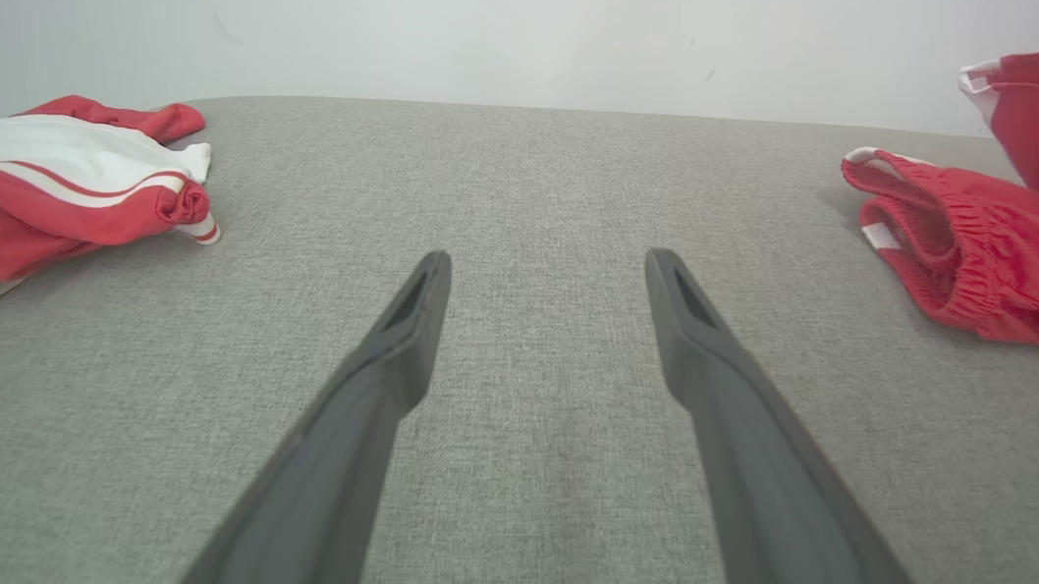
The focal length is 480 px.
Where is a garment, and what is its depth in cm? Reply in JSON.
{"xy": [1014, 271], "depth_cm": 21.2}
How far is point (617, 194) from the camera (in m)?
0.307
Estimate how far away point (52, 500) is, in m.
0.151
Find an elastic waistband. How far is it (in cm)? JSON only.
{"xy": [936, 245], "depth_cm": 23.9}
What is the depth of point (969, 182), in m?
0.241
